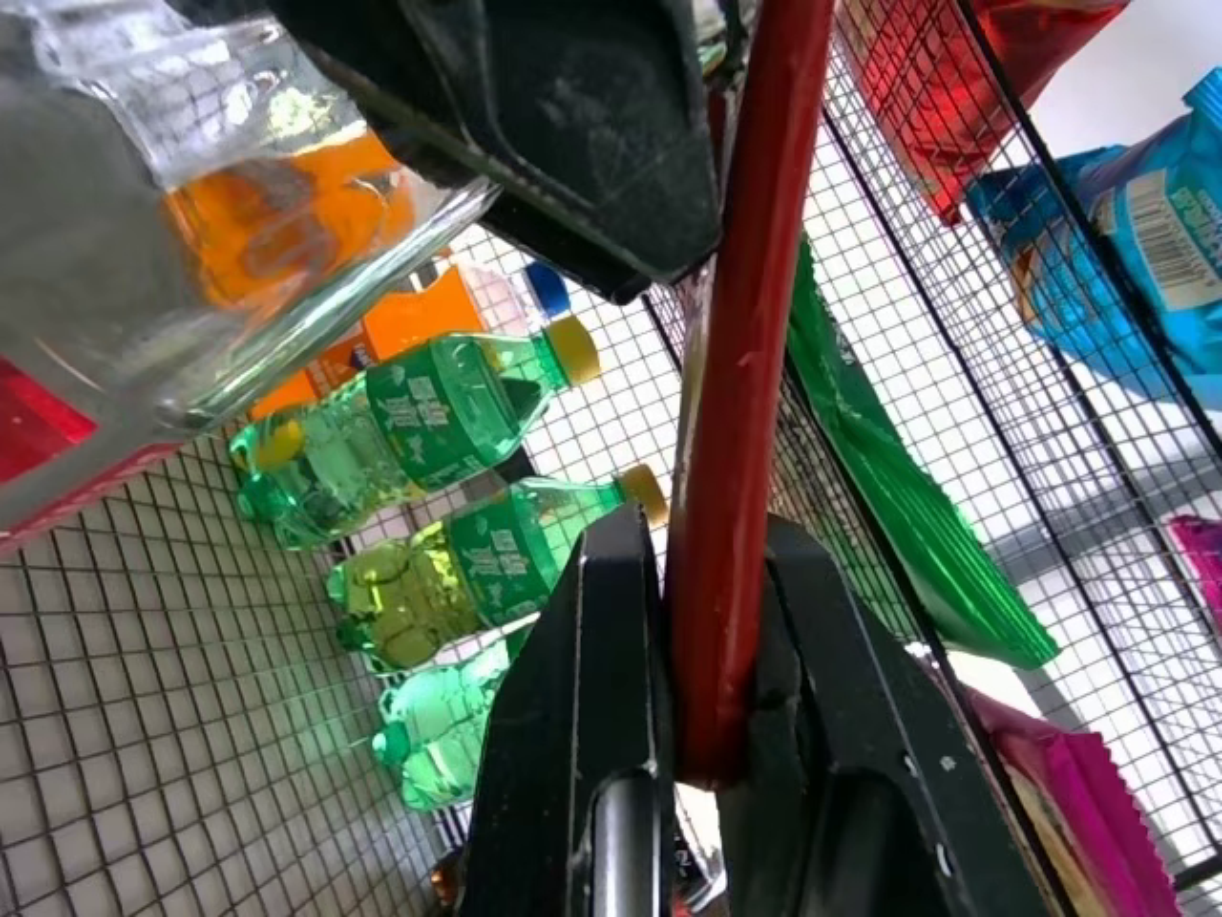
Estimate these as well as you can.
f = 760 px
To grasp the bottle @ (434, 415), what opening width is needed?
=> 5.6 centimeters
